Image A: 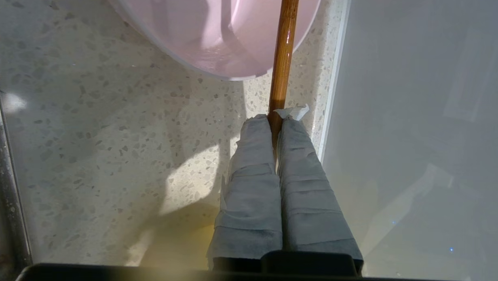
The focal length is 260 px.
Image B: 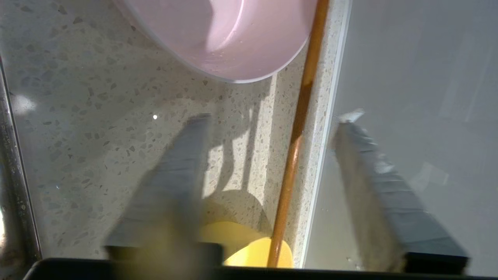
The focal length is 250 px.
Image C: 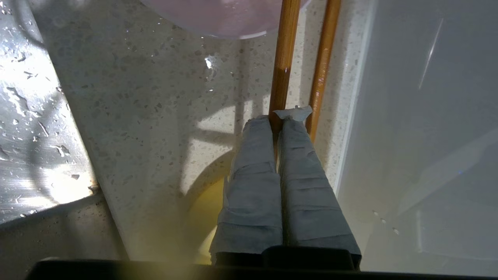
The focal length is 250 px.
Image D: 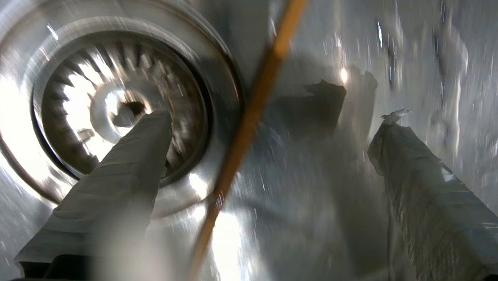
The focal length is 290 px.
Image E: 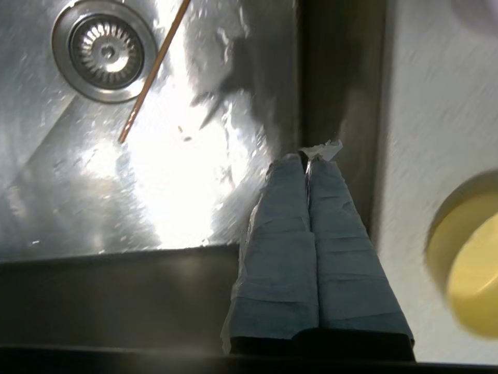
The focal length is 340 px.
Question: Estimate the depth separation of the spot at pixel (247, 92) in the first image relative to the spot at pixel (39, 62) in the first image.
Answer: That's about 0.081 m.

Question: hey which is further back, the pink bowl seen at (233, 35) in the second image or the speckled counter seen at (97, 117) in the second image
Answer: The pink bowl sits farther back.

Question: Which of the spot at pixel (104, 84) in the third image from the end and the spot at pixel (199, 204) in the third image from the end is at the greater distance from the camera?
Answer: The spot at pixel (199, 204) in the third image from the end is the more distant one.

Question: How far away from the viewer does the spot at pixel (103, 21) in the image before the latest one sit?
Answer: 0.138 m, roughly.

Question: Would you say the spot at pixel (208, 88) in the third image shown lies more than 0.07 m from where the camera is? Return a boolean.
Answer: true

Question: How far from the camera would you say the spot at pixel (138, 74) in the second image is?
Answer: The camera is 0.130 m from the spot at pixel (138, 74) in the second image.

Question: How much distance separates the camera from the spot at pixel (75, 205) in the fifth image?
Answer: Estimated at 0.452 m.

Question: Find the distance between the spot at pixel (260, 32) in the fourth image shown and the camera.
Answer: Somewhere near 0.145 m.

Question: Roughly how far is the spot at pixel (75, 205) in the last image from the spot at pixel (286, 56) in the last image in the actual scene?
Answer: About 0.341 m apart.

